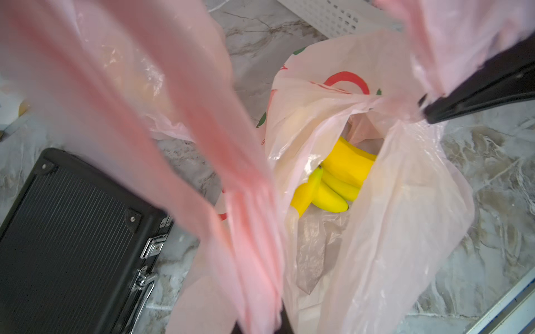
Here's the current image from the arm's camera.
From this vantage point, how far off is the yellow banana located at (327,199)? Reply in plain English. I'd say 0.232m.
From this vantage point, how far off is the white basket? Reply in plain English. I'd say 0.247m.
From this vantage point, how far off is the black case located at (84,235)? Reply in plain English. I'd say 0.247m.
Tell me how wide the yellow banana located at (327,199) is. Reply in plain English. About 0.025m.
